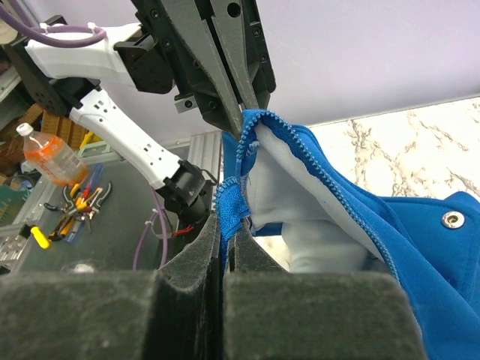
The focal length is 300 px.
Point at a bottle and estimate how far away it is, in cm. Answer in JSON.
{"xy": [46, 150], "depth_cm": 74.5}
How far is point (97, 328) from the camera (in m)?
0.030
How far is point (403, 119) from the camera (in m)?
0.704
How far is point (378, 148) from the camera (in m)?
0.666
